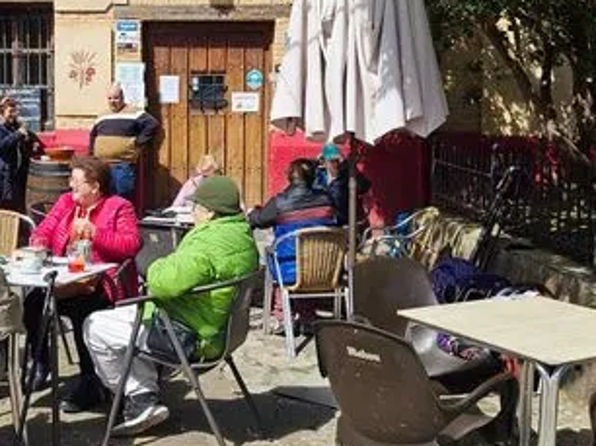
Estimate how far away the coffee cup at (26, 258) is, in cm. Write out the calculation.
Opposite edges: (11, 258), (46, 257)
Real span ≈ 17.7 cm
Span in the image = sqrt((46 - 11)^2 + (258 - 257)^2) = 35 px
Focal length ≈ 930 px
Depth = focal length * real span / span in the image = 930 * 17.7 / 35 = 470.3 cm
